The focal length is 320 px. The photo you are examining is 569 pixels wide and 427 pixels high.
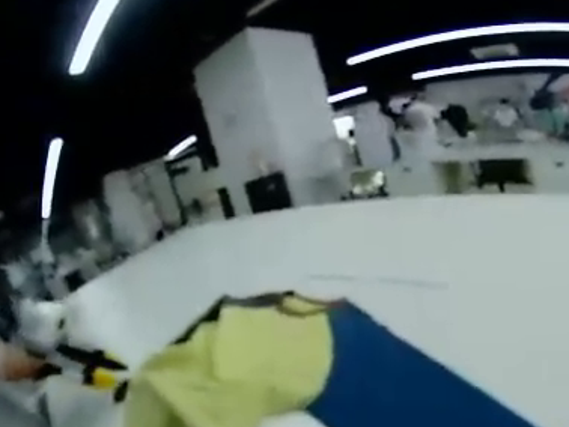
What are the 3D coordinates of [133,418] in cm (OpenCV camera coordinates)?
(-19.6, 23.4, 29.4)

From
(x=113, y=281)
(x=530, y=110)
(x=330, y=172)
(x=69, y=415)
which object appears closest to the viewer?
(x=69, y=415)

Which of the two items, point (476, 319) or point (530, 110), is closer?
point (476, 319)

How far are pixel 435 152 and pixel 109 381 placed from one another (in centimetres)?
262.1

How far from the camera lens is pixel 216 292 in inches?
27.47

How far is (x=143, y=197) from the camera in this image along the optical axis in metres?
5.729

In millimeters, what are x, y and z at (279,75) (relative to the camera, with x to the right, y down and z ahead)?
(-85, -1407, 2989)

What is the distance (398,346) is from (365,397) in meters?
0.088

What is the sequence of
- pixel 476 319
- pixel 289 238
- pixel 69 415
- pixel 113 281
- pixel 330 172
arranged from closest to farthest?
pixel 476 319 → pixel 69 415 → pixel 289 238 → pixel 113 281 → pixel 330 172

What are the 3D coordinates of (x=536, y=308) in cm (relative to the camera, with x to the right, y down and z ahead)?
(32.2, 10.3, 29.7)

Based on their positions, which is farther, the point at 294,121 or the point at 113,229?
the point at 113,229

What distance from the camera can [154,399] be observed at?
0.287 m

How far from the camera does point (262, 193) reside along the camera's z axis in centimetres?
300.8

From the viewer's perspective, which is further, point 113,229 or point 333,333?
point 113,229

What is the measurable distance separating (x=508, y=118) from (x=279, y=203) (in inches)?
180.78

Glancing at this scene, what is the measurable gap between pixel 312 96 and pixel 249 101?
2.351 ft

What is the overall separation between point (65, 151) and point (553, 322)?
18.825 ft

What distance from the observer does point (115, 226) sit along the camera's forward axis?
5.324 metres

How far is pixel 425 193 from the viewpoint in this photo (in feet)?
7.546

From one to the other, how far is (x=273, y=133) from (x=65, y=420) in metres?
2.821

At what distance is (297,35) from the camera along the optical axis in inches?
126.26

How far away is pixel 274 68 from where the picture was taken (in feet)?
9.680

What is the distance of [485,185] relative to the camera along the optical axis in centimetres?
278.3
